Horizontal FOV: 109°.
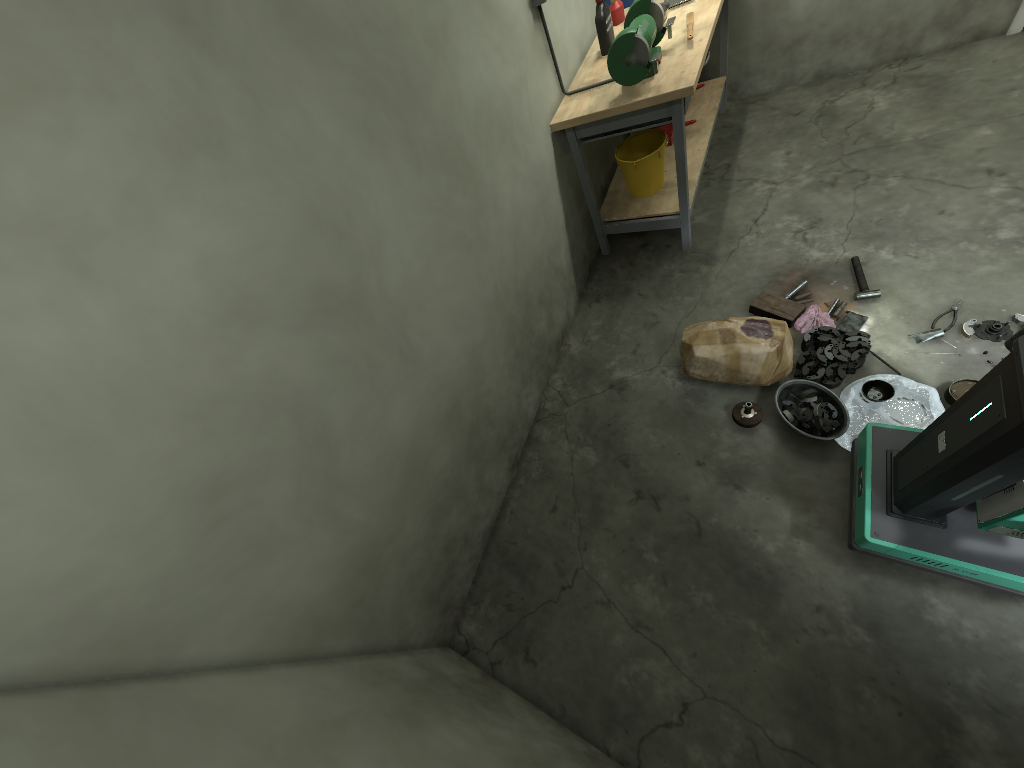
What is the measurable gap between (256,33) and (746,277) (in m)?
2.152

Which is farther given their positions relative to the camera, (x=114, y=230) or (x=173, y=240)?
(x=173, y=240)

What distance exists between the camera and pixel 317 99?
920 mm

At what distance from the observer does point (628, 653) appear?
139.3cm

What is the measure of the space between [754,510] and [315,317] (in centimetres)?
168.4

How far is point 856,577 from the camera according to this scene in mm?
1239

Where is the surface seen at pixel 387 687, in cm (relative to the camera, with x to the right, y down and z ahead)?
(-38.1, 92.8, 113.1)

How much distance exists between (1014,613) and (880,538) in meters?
0.426

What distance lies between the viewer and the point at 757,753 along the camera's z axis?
1.140 m

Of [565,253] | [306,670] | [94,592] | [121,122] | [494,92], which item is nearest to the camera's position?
[121,122]

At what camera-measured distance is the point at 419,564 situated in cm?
144.9

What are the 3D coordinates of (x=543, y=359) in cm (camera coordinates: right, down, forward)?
(17.8, -13.8, 209.0)

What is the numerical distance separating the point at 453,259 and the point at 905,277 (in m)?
1.977

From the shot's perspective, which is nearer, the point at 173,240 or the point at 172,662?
the point at 173,240

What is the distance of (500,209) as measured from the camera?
158.8cm

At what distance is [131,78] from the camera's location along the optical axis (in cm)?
65.8

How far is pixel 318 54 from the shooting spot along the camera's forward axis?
90.8 cm

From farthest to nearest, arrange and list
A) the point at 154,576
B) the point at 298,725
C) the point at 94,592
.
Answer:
the point at 298,725, the point at 154,576, the point at 94,592

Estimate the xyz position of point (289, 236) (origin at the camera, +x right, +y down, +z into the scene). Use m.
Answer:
(-0.546, -0.362, 0.906)

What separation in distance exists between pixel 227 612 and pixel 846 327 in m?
2.401

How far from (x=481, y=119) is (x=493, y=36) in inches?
12.53

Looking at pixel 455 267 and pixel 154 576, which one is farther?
pixel 455 267

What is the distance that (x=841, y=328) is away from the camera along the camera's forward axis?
1.617 metres
